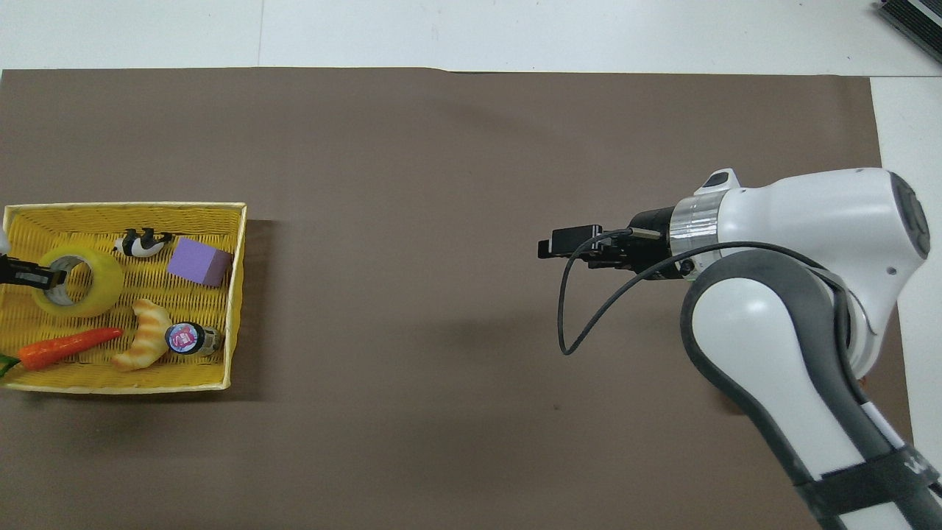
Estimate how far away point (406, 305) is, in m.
0.866
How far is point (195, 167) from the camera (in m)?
0.896
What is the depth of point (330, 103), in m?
0.921
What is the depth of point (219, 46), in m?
0.936
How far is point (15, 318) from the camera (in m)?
0.824
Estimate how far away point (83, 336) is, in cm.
82.5
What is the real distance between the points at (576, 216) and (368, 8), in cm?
55.5
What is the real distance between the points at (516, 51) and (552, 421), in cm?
66.8
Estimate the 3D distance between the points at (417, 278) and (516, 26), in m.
0.512
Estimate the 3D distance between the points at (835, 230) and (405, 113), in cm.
71.6
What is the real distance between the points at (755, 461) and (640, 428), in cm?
19.7
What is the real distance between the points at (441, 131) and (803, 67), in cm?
68.6
